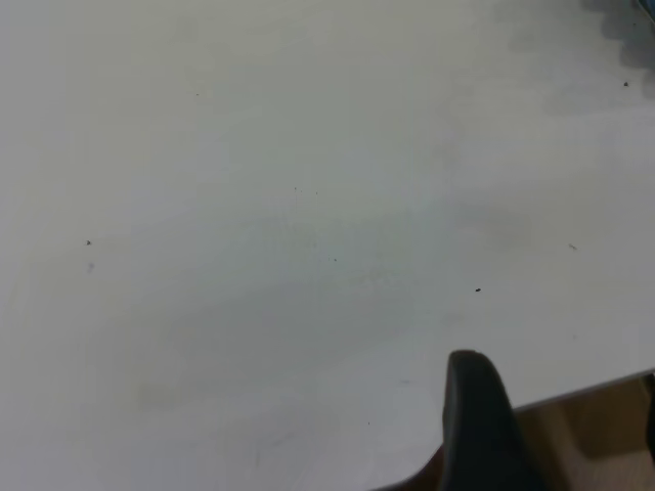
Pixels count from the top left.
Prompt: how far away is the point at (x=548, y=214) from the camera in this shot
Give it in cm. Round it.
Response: 47 cm

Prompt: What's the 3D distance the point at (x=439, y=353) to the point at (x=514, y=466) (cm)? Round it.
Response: 35 cm

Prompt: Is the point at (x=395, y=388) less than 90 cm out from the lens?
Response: yep

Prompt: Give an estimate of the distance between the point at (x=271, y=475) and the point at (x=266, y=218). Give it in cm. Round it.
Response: 18 cm

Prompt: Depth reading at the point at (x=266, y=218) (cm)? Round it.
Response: 46 cm

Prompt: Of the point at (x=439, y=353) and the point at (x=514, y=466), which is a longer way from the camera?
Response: the point at (x=439, y=353)

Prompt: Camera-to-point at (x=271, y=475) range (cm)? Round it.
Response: 39 cm

